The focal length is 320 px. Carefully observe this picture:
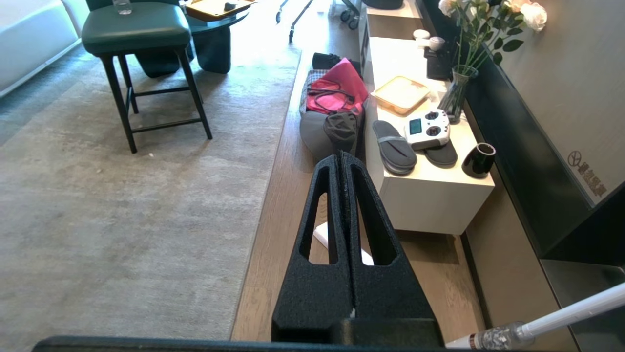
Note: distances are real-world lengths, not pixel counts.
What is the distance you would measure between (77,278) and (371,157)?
1.26 m

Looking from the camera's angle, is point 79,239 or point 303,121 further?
point 303,121

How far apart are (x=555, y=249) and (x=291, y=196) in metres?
1.02

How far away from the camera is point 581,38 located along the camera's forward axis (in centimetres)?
84.9

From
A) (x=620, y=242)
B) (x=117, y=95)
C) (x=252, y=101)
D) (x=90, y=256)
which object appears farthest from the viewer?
(x=252, y=101)

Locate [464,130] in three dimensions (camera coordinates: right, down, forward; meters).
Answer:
(0.622, -0.193, 1.268)

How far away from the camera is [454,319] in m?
1.15

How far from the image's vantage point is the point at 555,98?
921 mm

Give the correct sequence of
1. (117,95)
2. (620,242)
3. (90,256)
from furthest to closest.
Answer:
1. (117,95)
2. (90,256)
3. (620,242)

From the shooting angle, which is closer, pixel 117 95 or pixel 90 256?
pixel 90 256

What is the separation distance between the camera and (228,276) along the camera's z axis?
1.22 meters

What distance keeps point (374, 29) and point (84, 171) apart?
1824 millimetres

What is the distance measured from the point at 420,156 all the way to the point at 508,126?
13.28 inches

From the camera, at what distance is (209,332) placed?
1.07 meters

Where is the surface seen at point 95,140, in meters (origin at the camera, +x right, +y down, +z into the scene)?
(-1.192, -0.208, 1.722)

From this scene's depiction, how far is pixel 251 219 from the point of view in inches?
55.50

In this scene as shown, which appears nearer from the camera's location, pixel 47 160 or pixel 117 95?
pixel 117 95

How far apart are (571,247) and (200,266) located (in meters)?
1.25

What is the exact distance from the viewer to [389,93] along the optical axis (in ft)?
4.48

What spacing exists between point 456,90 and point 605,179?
24.31 inches

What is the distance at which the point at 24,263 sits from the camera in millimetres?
1211

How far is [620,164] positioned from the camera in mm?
719

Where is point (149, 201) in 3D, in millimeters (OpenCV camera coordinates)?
(-754, 109, 1452)
